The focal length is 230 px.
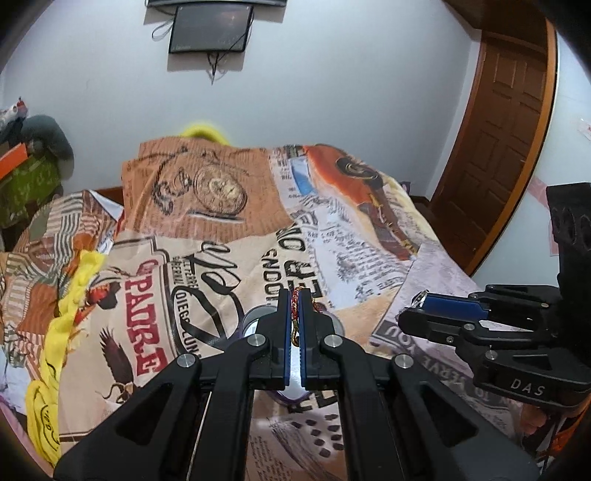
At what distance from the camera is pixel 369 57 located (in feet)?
3.458

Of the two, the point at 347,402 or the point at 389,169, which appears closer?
the point at 347,402

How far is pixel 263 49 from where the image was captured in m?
0.896

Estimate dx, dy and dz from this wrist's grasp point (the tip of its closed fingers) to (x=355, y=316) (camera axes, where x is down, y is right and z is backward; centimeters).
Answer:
(5.9, 7.2, -12.4)

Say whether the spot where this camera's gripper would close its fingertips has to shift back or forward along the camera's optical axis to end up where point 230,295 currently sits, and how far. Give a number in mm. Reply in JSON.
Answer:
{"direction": "forward", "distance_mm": 111}

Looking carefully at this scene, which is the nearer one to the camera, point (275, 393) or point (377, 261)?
point (275, 393)

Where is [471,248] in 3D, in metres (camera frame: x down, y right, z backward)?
(0.087, 1.508, -1.526)

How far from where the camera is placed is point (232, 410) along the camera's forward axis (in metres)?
0.047

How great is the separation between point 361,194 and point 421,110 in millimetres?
1462

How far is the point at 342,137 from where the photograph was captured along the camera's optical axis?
141.0 cm

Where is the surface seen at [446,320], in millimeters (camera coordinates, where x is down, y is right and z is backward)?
(49, 89, -107)

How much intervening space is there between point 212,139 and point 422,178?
6.060 ft

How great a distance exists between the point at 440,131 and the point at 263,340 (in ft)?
7.335

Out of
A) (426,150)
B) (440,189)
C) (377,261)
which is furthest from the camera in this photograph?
(440,189)

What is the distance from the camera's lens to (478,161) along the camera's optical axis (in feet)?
4.532

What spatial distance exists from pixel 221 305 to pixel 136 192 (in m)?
0.328

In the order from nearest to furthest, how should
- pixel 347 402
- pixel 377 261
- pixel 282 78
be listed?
pixel 347 402, pixel 377 261, pixel 282 78

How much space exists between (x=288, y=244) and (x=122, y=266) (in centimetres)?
28.1

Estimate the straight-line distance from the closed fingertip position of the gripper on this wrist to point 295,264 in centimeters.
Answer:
17.2

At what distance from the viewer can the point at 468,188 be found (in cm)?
152.4

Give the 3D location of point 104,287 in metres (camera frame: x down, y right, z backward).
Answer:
(0.059, -0.230, -0.195)

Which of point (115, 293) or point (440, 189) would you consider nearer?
point (115, 293)

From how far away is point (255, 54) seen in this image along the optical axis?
0.907 metres

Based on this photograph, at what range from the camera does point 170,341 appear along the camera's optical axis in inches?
7.35

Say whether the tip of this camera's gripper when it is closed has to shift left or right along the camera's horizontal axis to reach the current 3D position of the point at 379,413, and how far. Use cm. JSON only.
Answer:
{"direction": "right", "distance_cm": 2.2}

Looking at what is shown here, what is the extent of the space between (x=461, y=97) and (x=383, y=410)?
2400 mm

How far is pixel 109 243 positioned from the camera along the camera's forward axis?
412mm
